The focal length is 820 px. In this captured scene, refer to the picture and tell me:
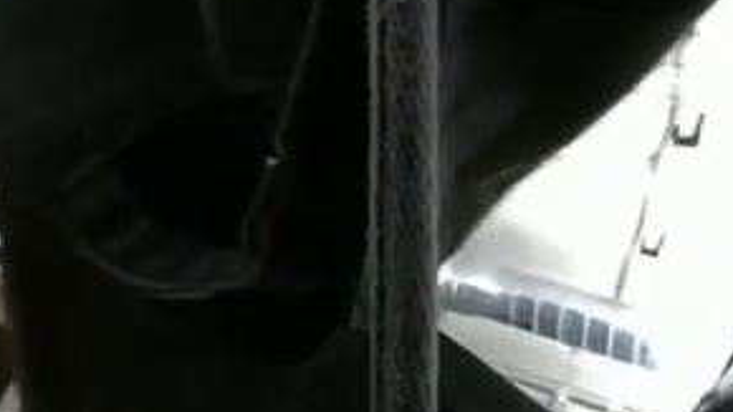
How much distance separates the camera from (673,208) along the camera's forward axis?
3.37 meters

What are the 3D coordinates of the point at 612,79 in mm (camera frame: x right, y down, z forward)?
(36, -19, 124)

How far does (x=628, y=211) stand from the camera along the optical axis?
3.49 metres

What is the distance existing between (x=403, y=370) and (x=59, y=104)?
97mm

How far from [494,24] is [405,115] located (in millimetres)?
46

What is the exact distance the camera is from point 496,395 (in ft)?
0.27

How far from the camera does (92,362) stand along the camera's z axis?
149mm

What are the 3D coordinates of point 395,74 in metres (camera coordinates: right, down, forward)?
(0.003, -0.012, 0.077)

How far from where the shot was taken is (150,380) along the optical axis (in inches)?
5.79

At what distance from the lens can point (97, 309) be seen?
0.483ft

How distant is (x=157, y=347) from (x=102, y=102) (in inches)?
1.81

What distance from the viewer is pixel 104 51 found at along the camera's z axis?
0.474ft

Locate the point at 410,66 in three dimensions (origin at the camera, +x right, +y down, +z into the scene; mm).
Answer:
(4, -13, 77)

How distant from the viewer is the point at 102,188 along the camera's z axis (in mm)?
148

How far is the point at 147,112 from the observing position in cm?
14.6
